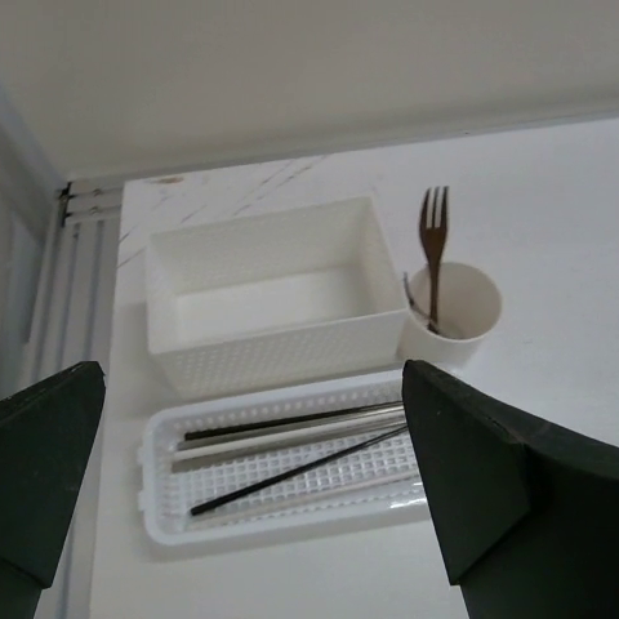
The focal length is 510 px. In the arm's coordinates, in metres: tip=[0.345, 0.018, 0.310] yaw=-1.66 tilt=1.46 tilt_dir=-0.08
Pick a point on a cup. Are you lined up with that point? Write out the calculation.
Cup: at (468, 293)
Where the gripper would land if it went straight down: (296, 535)
Offset right in the picture ~ 0.155 m
Offset up in the picture ~ 0.178 m
Picture right, in the arm's axes = (cos(yaw), sin(yaw)) = (cos(-1.66), sin(-1.66)) = (-0.089, -0.996)
Picture up, in the arm's axes = (-sin(yaw), cos(yaw)) = (0.996, -0.089)
Move = offset right * picture right + offset up * picture up = 0.155 * (-0.089, -0.996) + 0.178 * (0.996, -0.089) = (0.163, -0.170) m
New position = tip + move = (0.345, 0.018) + (0.163, -0.170) = (0.508, -0.152) m
Distance to move = sqrt(0.163**2 + (-0.170)**2) = 0.236 m
Lined up (within 0.02 m)? 0.236 >= 0.02, so no
